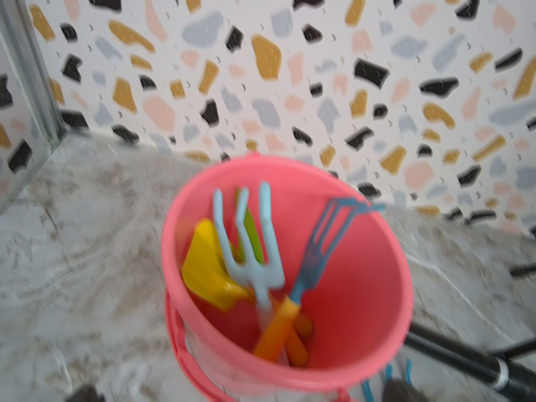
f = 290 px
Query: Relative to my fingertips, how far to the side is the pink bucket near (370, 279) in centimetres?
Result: 12.1 centimeters right
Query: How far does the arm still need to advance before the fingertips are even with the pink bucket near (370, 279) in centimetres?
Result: 16.3 centimeters
